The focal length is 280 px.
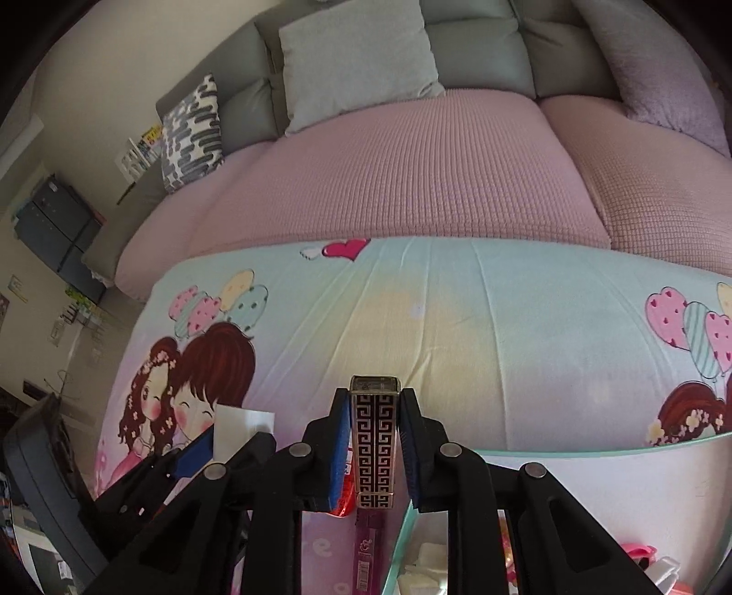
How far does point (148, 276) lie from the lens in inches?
26.15

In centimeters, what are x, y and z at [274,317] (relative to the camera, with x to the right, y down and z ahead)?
(-10.0, -0.6, 27.8)

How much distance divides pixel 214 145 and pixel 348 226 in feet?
2.66

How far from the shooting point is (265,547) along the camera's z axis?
0.04 m

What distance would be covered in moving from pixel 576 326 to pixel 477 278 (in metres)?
0.09

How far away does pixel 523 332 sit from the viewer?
18.7 cm

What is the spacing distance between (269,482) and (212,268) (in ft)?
1.35

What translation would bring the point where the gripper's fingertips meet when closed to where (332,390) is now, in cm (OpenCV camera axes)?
(-3.2, 1.7, 9.0)

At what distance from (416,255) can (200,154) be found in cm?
92.4

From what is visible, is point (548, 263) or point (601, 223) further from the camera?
point (601, 223)

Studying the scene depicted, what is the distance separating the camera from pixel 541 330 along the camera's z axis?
18.2 centimetres

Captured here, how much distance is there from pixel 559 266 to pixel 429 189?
0.598ft

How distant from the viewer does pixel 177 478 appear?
5.29 inches

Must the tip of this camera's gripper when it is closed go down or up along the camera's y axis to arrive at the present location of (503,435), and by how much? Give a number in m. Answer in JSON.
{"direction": "down", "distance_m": 0.038}

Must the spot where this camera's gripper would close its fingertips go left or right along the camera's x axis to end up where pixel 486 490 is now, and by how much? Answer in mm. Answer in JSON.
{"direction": "right", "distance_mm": 29}

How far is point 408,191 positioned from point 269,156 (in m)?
0.45

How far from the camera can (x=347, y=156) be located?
407 mm

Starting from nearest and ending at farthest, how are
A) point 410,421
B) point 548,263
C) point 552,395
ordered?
point 410,421 < point 552,395 < point 548,263

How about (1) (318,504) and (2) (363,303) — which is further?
(2) (363,303)

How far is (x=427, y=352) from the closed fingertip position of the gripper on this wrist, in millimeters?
89

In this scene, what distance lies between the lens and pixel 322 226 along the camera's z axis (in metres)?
0.35

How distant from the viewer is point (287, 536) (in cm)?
4.8

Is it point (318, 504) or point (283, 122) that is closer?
point (318, 504)

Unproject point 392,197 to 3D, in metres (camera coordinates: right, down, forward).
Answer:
(0.026, -0.156, 0.324)

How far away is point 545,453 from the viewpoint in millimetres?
126

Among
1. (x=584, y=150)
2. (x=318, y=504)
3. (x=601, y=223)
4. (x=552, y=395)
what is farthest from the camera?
(x=584, y=150)

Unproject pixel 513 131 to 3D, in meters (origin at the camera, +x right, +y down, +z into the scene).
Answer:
(0.226, -0.306, 0.330)
